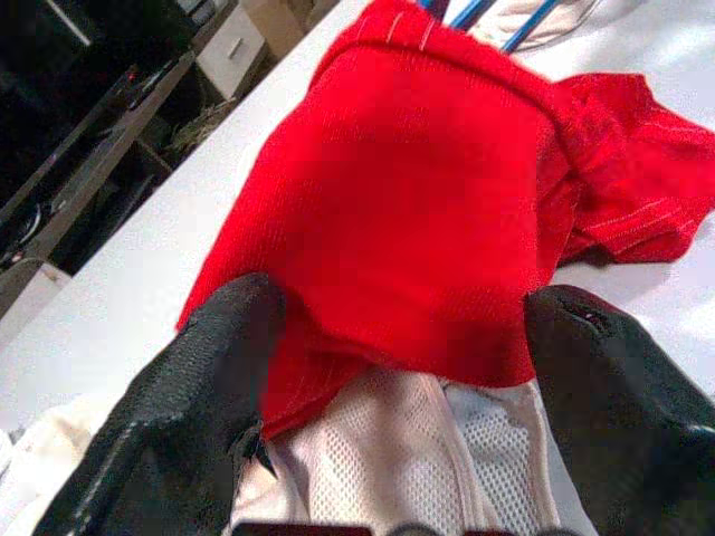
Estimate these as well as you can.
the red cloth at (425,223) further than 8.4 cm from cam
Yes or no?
yes

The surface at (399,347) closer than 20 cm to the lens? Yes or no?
yes

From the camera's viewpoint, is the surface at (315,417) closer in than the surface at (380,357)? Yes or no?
no

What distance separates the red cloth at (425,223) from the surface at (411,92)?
3.5 cm

